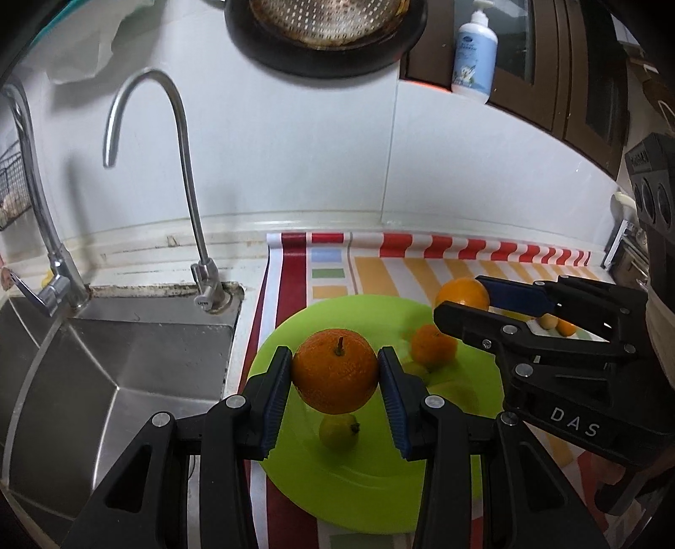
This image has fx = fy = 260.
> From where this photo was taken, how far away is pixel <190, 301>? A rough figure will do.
roughly 295 mm
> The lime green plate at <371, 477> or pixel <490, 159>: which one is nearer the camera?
the lime green plate at <371, 477>
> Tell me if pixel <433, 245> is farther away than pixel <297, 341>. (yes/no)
yes
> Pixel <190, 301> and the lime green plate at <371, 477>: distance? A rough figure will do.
roughly 283 mm
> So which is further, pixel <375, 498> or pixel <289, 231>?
pixel <289, 231>
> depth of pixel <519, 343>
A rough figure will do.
roughly 80 mm
